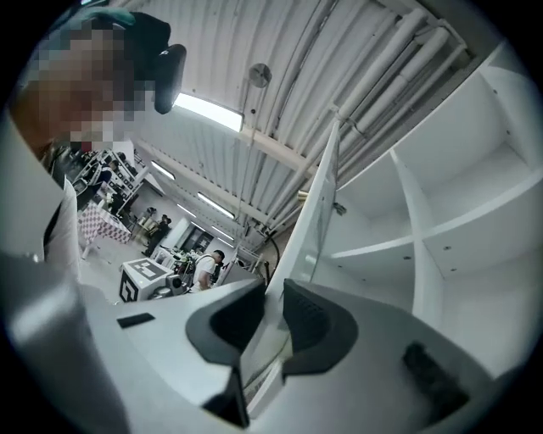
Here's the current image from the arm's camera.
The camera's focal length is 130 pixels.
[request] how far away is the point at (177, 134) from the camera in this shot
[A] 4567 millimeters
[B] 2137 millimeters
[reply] B
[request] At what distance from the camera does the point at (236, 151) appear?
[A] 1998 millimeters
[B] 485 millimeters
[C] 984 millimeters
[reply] A
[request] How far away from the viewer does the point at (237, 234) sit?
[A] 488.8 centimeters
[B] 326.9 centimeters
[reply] A
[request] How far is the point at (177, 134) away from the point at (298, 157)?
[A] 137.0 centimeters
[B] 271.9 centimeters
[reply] B
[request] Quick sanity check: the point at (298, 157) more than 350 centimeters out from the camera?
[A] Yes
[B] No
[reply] B
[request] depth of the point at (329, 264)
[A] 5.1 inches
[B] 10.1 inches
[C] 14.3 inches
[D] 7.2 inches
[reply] C
